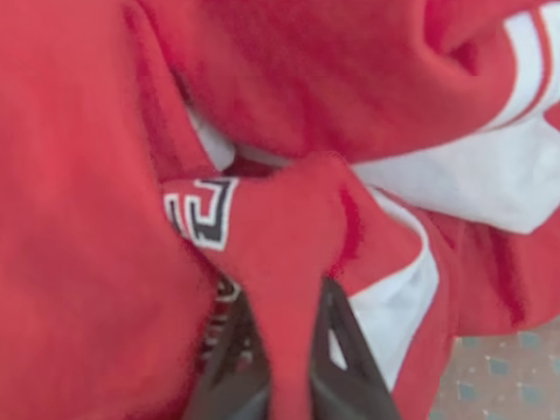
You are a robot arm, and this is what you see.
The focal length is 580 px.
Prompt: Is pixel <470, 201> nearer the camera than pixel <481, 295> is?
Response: Yes.

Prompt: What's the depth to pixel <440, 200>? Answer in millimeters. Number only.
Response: 117

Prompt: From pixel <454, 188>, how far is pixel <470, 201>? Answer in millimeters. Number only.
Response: 6

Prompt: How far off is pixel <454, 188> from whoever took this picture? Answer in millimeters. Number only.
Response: 115

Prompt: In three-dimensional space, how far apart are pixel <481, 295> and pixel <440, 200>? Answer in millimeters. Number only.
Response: 45

